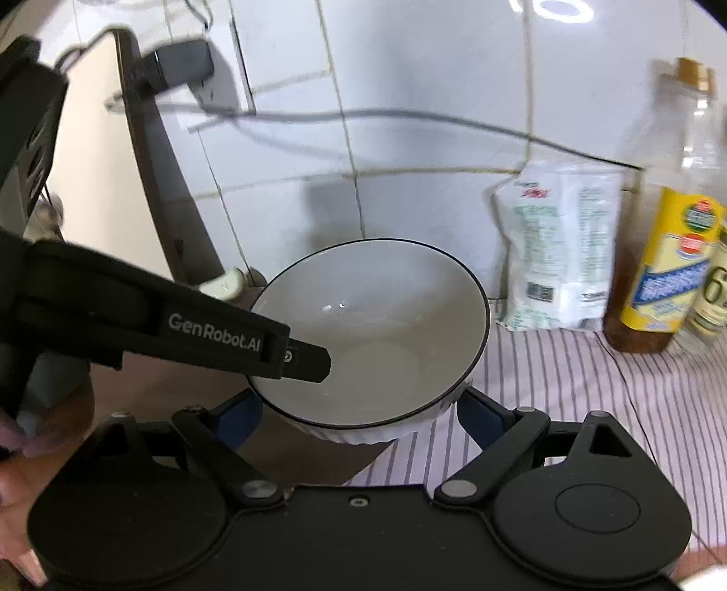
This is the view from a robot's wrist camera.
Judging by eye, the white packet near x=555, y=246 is 9.3 inches from the camera.
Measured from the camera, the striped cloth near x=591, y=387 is 9.0 inches away.
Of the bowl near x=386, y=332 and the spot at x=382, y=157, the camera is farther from the spot at x=382, y=157.
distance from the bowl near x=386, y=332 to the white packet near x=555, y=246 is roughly 6.5 inches
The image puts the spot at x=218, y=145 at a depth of 11.4 inches.
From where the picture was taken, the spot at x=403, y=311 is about 7.2 inches away.
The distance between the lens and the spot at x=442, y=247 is 12.2 inches.
